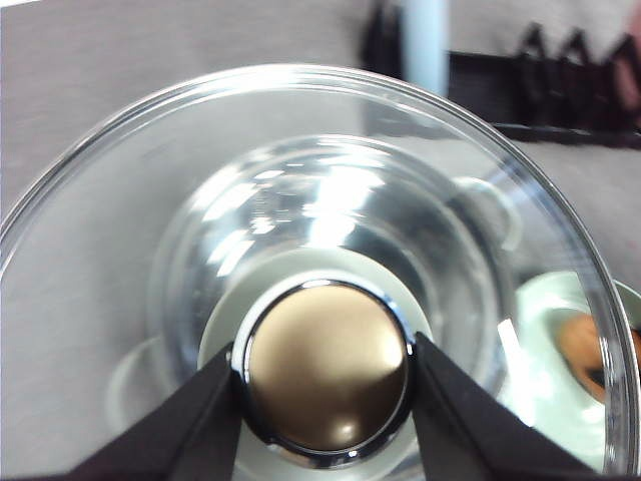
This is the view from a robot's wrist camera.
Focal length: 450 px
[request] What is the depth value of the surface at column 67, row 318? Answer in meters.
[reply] Around 0.400m.
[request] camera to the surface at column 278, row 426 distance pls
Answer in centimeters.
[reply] Looks like 10.3cm.
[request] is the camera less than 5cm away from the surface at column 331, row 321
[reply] no
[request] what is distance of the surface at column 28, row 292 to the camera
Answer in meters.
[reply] It's 0.403m away.
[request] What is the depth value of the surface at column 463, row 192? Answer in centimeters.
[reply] It's 20.8cm away.
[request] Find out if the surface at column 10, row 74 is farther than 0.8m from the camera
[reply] no
